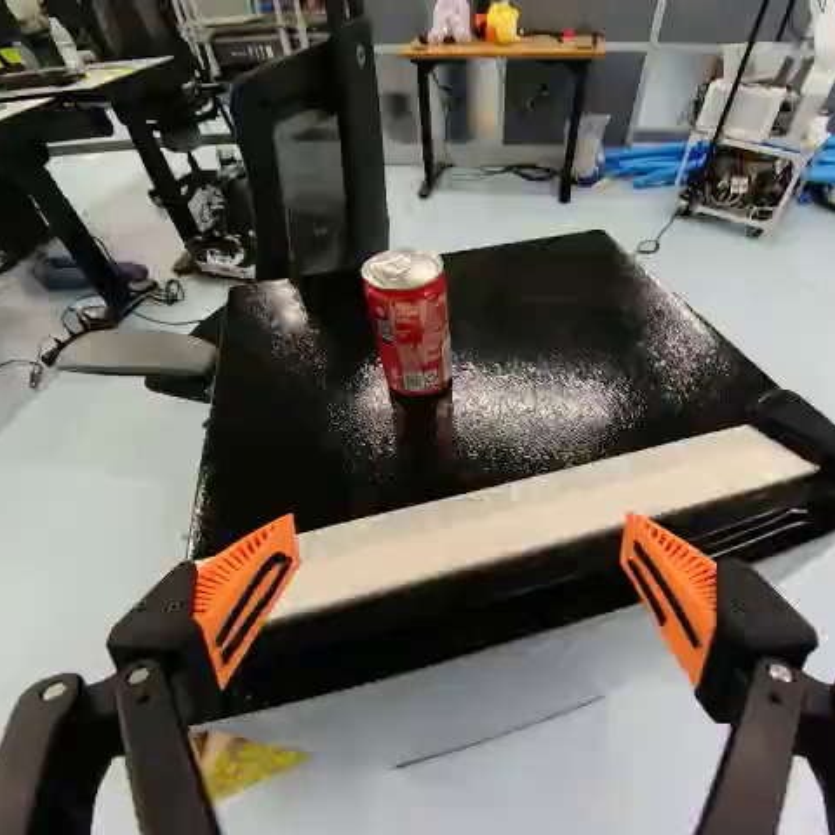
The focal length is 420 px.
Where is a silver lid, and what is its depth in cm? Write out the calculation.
Location: (397, 268)
Opposite edges: (362, 269), (440, 269)
Size in pixels = 440 - 362 = 78 px
Physical size ≈ 5.3 cm
Depth = focal length · physical size / size in pixels = 420 · 5.3 / 78 = 28.5 cm
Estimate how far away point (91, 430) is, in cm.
146.5
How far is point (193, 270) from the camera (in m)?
2.173
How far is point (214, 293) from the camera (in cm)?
203.6
